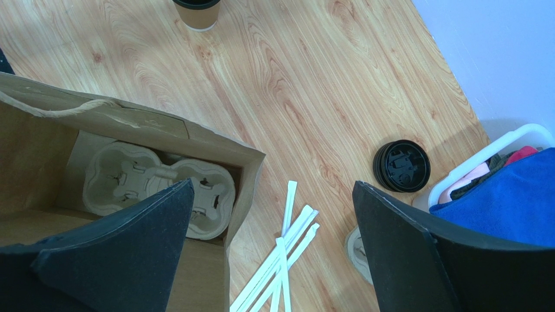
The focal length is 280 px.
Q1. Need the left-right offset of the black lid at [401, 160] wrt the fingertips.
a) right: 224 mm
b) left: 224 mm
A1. a) right: 224 mm

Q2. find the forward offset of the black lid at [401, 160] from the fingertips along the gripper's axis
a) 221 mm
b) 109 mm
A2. a) 221 mm

